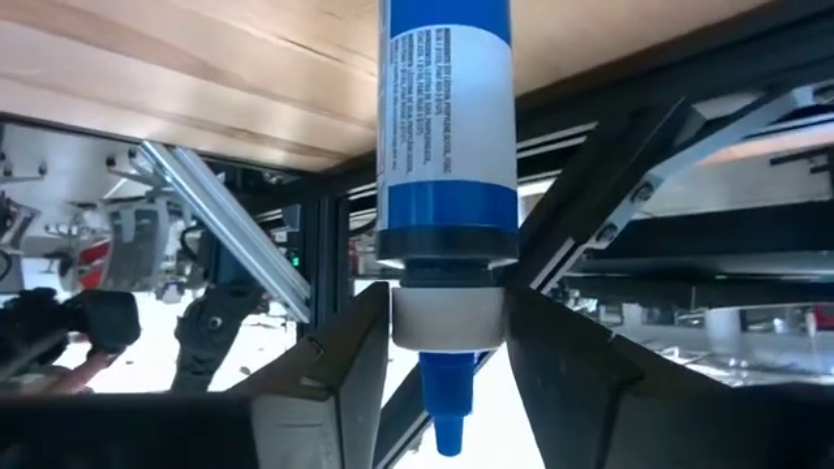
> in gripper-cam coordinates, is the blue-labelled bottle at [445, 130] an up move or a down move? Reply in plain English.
Up from the camera's view.
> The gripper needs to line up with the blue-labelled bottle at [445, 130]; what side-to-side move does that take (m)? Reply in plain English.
It's 0.004 metres left.
